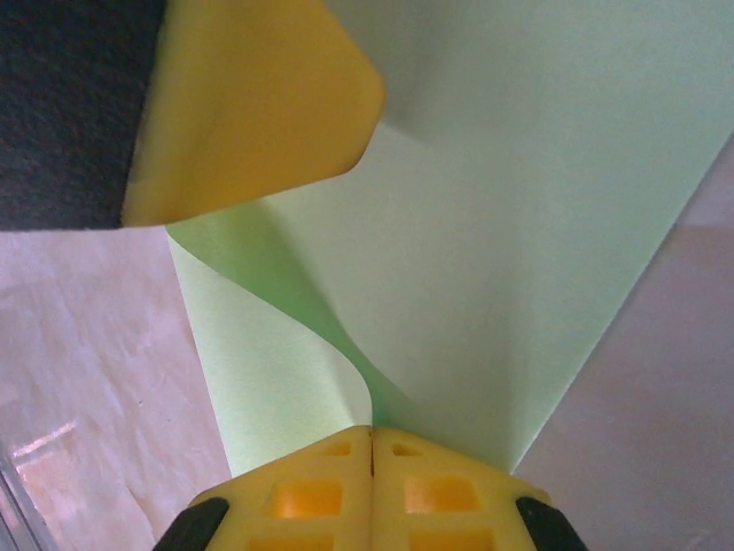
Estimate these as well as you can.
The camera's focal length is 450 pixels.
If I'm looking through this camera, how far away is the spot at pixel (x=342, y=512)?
~2.4 in.
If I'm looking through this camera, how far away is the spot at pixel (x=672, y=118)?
~2.4 in.
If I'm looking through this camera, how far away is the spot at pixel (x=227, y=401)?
~4.9 in.
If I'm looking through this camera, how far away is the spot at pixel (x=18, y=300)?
~8.2 in.
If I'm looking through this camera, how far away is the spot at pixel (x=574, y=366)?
~2.8 in.
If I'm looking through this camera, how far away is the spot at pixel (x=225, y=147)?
~2.1 in.
